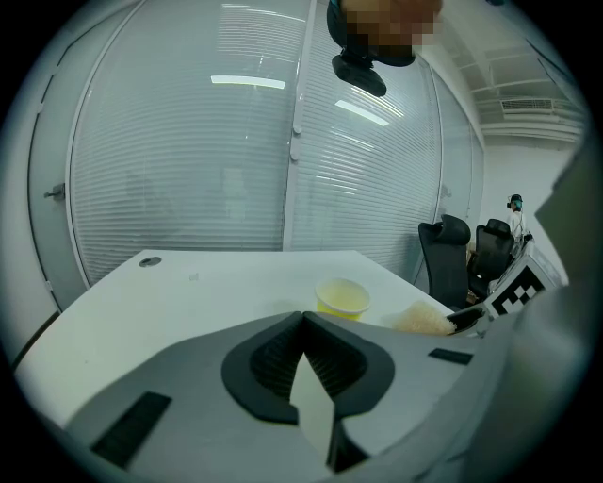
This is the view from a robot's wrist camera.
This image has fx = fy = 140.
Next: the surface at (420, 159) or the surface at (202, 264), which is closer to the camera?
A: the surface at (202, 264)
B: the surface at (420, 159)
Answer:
A: the surface at (202, 264)
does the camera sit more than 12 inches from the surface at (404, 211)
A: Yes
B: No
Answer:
A: Yes
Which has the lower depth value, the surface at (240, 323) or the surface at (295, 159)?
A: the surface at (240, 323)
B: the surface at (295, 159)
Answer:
A: the surface at (240, 323)
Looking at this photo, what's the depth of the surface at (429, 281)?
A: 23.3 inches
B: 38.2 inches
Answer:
A: 23.3 inches
